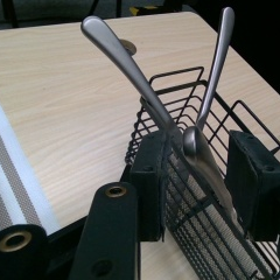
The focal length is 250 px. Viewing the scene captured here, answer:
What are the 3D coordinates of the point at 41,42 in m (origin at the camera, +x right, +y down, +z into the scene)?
(-0.155, -0.156, 0.428)

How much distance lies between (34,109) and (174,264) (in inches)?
10.27

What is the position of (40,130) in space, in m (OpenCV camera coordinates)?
(-0.123, -0.012, 0.337)

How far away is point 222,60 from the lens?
0.234m

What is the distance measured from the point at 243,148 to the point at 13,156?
0.288m

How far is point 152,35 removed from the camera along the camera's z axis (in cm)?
50.2

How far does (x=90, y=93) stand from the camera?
0.386 metres

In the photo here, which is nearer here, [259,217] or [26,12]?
[259,217]

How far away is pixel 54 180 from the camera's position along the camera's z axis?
0.303 meters

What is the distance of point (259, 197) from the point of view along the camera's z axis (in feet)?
0.237

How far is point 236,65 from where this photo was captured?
50.6 cm

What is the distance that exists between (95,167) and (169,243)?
126 millimetres

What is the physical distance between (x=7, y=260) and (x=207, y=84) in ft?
0.729

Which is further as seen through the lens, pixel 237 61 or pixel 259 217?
pixel 237 61

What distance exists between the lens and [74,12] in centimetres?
151.0

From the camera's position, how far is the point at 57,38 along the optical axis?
44.2 cm

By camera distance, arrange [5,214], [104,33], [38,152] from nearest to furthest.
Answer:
[104,33] → [5,214] → [38,152]
